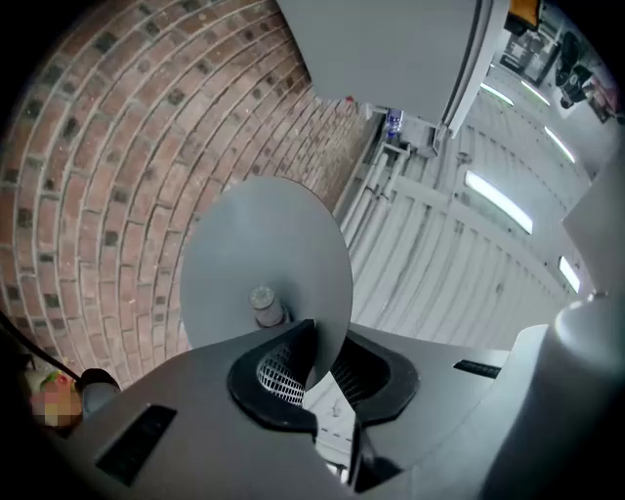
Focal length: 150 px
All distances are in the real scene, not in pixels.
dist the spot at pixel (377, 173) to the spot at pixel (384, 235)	0.70 meters
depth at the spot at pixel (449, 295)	1.34 meters
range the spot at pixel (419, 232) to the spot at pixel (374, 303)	0.98 meters
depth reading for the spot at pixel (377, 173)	1.31 meters
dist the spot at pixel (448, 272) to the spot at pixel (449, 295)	0.27 meters
